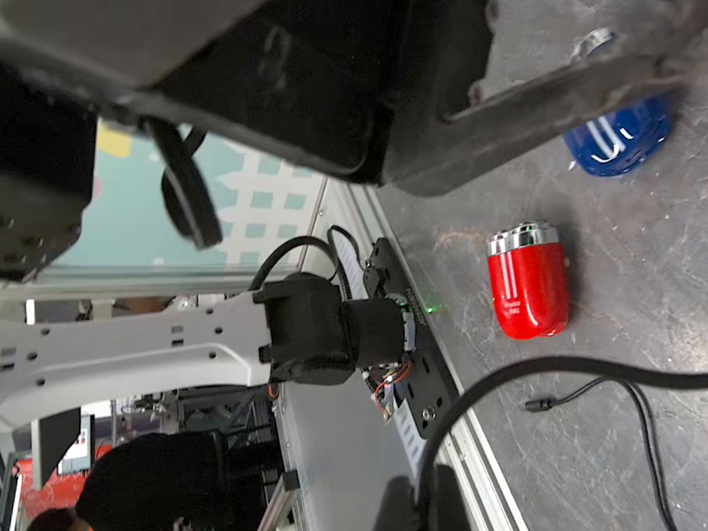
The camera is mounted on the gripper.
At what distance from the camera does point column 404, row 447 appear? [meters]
about 0.498 meters

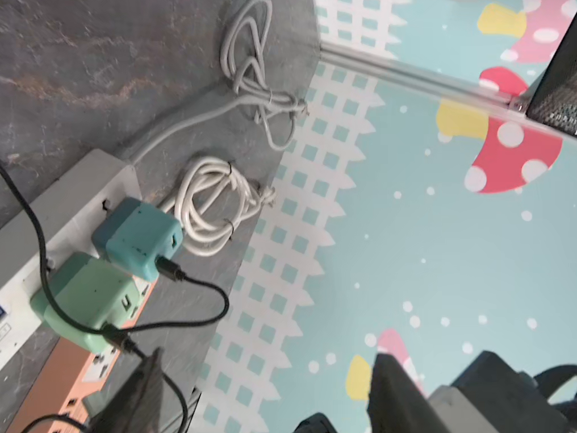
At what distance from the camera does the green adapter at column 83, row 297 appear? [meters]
about 0.219 meters

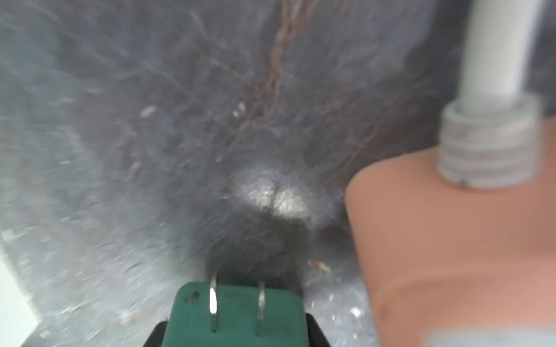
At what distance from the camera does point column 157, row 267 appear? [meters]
about 0.101 meters

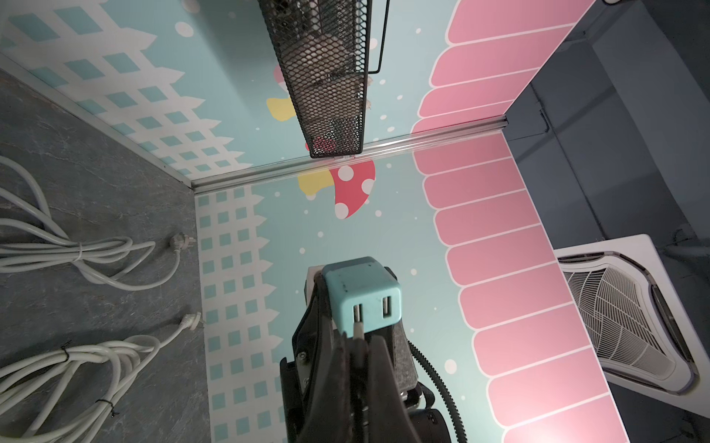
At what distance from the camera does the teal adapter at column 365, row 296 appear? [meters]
about 0.141 meters

